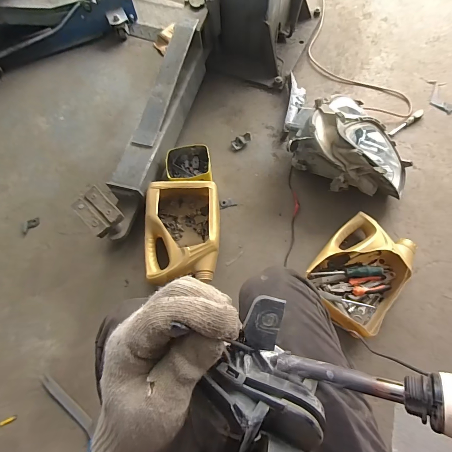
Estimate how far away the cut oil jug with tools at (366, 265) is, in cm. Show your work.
Endpoints: (385, 231), (332, 320)
Real size ≈ 27.3 cm
Size in pixels = √((385 - 332)² + (320 - 231)²) = 104 px
Focal length ≈ 290 px
Distance from the camera = focal length · real size / size in pixels = 290 · 27.3 / 104 = 76.1 cm
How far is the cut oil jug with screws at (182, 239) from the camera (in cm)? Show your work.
Endpoints: (162, 181), (162, 285)
Real size ≈ 29.9 cm
Size in pixels = 285 - 181 = 104 px
Distance from the camera = focal length · real size / size in pixels = 290 · 29.9 / 104 = 83.4 cm
